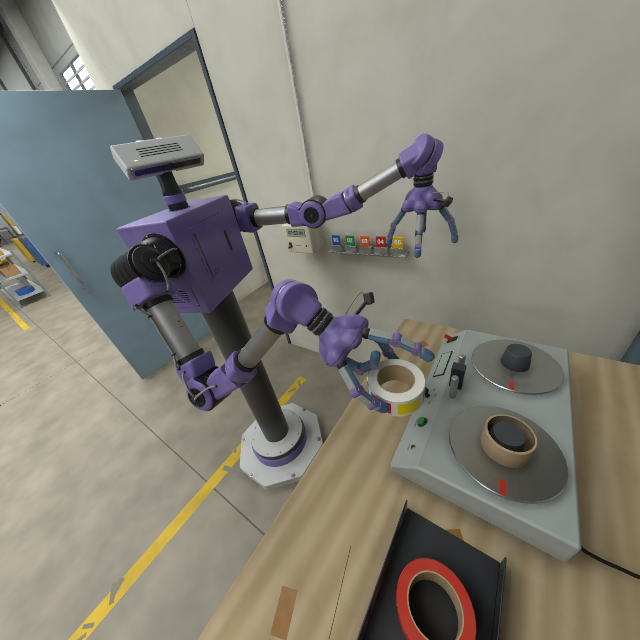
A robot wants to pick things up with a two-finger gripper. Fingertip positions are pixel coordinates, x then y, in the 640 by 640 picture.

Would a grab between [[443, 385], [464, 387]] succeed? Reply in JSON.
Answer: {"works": true}

